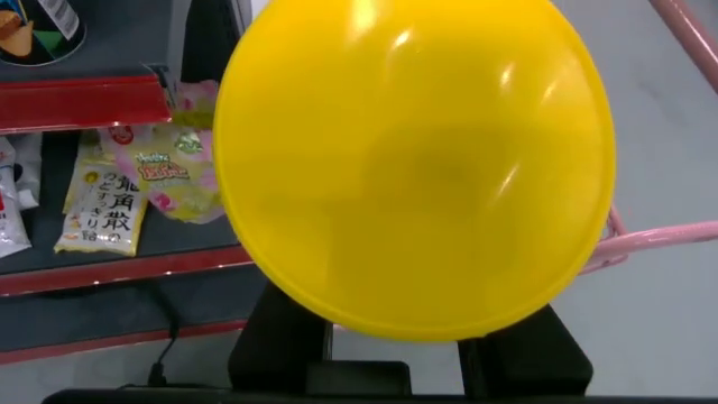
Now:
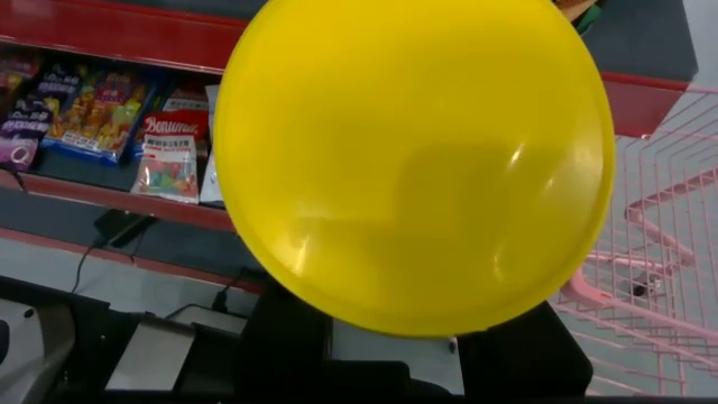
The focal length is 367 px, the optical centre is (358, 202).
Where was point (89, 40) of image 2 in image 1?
out of view
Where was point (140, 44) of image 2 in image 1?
out of view
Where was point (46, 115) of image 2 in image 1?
out of view
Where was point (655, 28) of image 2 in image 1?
[133, 37]
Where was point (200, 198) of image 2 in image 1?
out of view
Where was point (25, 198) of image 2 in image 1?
out of view
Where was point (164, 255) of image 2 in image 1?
out of view
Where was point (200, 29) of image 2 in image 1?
out of view
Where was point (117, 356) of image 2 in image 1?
out of view
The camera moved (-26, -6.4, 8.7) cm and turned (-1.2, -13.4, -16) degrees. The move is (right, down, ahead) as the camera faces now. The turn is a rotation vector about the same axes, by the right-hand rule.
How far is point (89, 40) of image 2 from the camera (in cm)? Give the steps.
Same point in image 1: out of view, so can't triangulate
Depth: about 26.4 cm
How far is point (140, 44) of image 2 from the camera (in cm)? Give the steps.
Same point in image 1: out of view, so can't triangulate
Depth: about 25.9 cm
